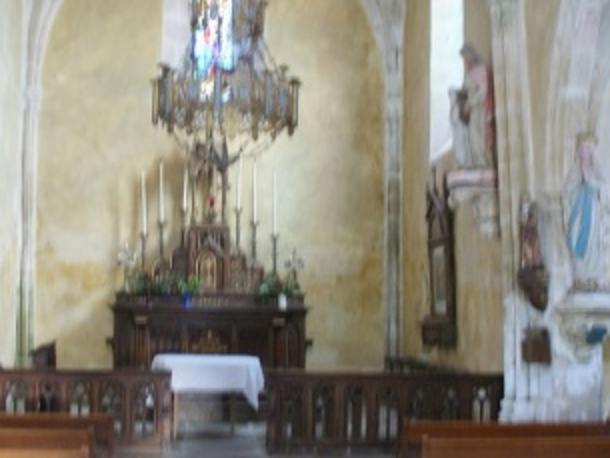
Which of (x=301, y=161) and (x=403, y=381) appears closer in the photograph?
(x=403, y=381)

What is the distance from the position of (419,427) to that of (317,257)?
27.2 feet

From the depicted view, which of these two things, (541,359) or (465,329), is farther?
(465,329)

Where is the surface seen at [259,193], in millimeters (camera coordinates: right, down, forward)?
(-714, -558, 16077)

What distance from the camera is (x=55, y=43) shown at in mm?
16020

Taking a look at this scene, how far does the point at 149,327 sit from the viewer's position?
1436cm

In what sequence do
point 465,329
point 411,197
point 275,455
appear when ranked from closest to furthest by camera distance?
point 275,455, point 465,329, point 411,197

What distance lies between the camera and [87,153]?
15884 millimetres

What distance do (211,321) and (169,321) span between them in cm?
58

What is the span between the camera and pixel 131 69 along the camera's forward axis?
16.1 m

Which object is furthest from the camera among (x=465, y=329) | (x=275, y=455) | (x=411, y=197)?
(x=411, y=197)

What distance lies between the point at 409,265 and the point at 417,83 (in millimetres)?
2675

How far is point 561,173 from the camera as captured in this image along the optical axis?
9.57 m

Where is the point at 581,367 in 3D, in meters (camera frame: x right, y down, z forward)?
(2.50, 1.25, 9.65)

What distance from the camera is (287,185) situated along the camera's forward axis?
53.1ft

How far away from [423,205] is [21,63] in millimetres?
6257

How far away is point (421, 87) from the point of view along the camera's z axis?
14.4m

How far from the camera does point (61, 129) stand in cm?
1590

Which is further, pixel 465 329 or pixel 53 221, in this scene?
pixel 53 221

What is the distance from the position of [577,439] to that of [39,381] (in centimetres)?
483

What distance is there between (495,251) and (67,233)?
7.50m

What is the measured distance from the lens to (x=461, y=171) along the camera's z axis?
1056 cm

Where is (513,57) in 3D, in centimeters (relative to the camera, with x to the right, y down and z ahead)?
(200, -166, 1017)
